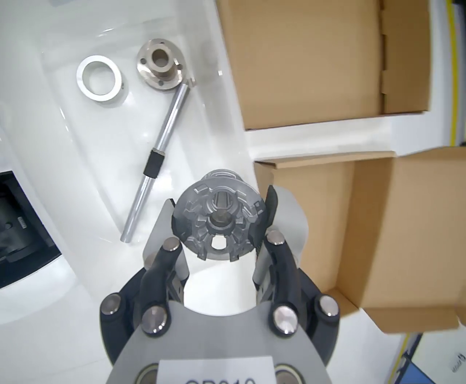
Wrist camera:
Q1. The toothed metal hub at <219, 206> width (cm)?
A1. around 5.7 cm

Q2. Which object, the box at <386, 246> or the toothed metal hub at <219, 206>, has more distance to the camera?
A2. the box

